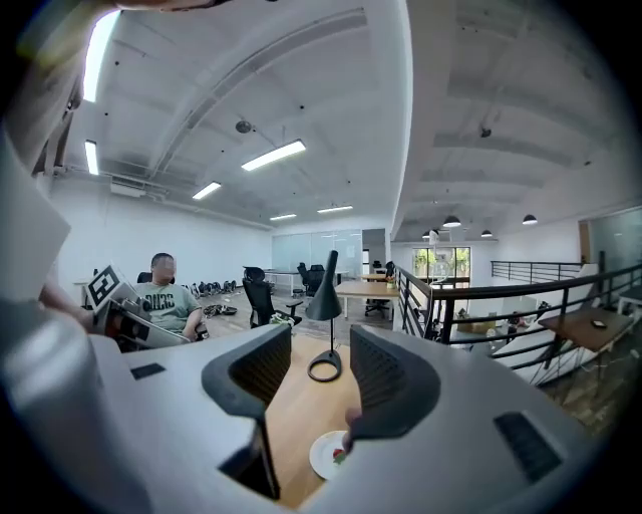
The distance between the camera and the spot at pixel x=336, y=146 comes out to 280 cm.
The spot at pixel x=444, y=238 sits 511 cm from the camera.
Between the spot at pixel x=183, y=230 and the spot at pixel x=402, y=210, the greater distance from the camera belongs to the spot at pixel x=183, y=230.
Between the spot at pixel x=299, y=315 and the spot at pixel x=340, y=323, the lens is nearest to the spot at pixel x=340, y=323.
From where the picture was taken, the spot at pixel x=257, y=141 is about 250 cm away.
